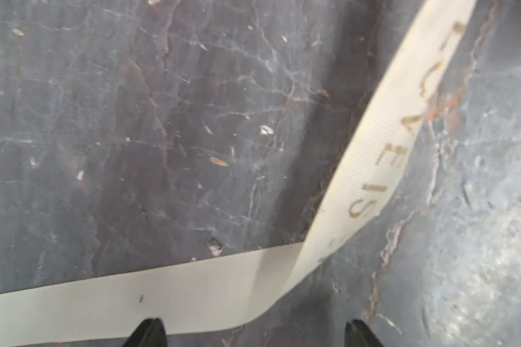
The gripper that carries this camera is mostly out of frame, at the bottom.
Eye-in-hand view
the cream ribbon at <210, 294> left/right of gripper ... left
